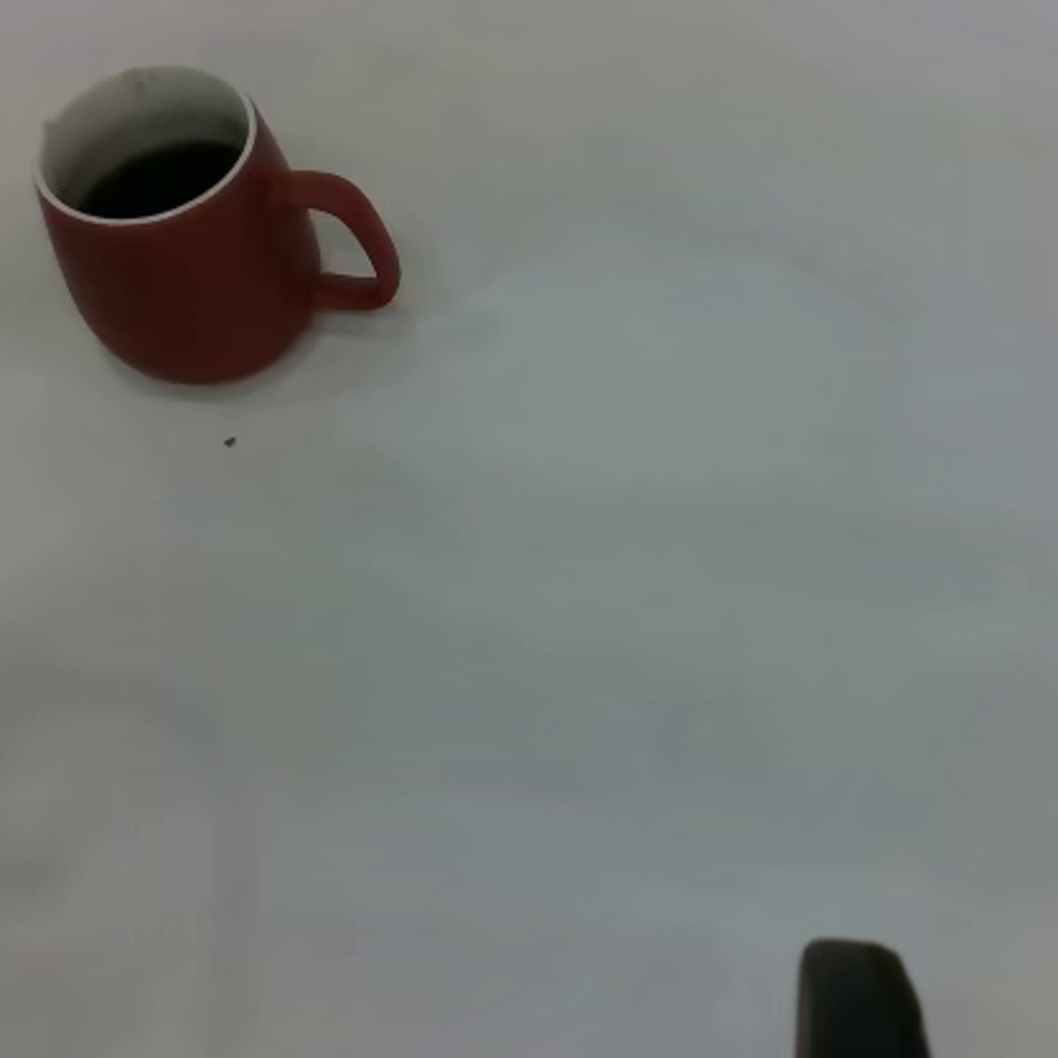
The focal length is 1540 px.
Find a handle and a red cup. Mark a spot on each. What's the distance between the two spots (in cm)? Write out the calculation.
Handle: pixel (326, 192), depth ≈ 56.5 cm
Red cup: pixel (202, 291), depth ≈ 55.7 cm
Gap in the image plane ≈ 5.7 cm
Depth gap = 56.5 − 55.7 = 0.8 cm
Straight-line distance = √(gap in the image plane² + depth gap²) = √(5.7² + 0.8²) = 5.8 cm
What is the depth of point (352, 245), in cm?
63.8
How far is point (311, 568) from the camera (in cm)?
56.3
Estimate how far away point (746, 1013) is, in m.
0.476
